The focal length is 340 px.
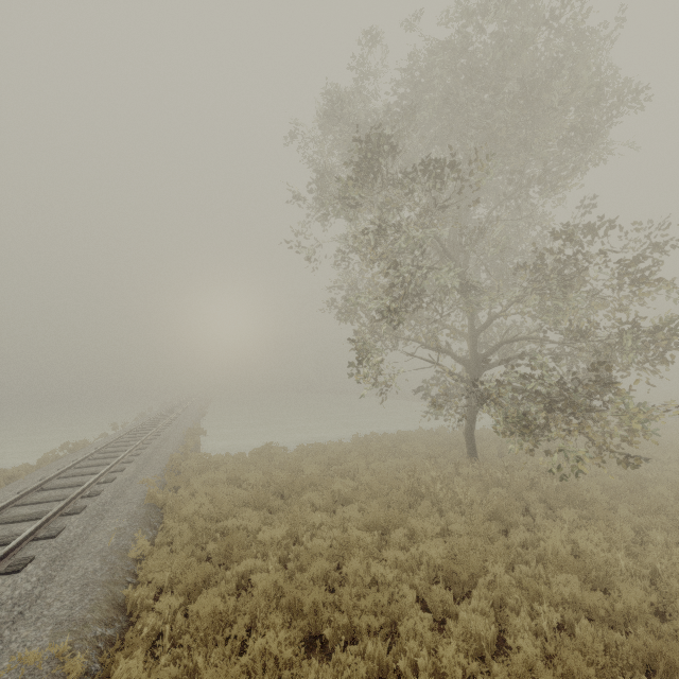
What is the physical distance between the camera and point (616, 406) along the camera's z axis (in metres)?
7.89

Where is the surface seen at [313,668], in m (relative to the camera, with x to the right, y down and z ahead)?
(-0.31, 3.94, 4.06)

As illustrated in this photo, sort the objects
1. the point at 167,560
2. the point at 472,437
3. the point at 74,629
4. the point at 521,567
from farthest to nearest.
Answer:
1. the point at 472,437
2. the point at 167,560
3. the point at 521,567
4. the point at 74,629

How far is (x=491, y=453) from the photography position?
1436 centimetres

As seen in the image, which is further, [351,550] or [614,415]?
[614,415]

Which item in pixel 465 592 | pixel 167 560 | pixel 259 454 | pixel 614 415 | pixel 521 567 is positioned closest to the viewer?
pixel 465 592

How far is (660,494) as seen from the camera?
30.5 feet

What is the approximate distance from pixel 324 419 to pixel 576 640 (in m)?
29.7

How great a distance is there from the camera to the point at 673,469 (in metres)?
11.9

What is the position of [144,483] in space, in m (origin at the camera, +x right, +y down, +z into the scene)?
(-6.56, 4.84, 11.44)

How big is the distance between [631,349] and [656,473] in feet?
17.4

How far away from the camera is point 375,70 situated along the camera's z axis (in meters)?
14.5

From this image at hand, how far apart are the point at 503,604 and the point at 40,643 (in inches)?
260

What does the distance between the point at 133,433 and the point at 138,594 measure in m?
18.3

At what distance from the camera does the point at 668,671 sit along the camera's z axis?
13.1 feet

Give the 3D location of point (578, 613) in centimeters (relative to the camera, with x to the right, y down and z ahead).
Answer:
(367, 421, 521)

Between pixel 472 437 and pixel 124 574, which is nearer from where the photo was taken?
pixel 124 574

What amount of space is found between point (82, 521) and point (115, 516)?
75 cm

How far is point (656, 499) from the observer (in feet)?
27.2

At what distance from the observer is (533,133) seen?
1098 centimetres

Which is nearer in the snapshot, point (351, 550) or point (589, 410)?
point (351, 550)

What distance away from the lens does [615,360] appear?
9.59m
